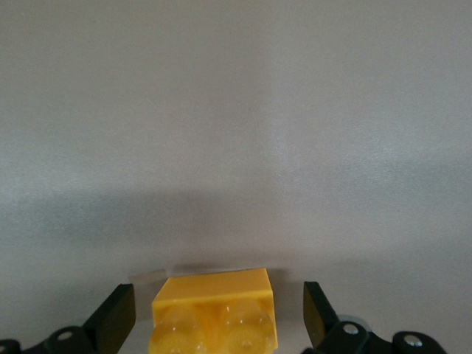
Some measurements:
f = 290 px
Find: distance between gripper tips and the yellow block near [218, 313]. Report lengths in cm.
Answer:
The gap is 1.7 centimeters.
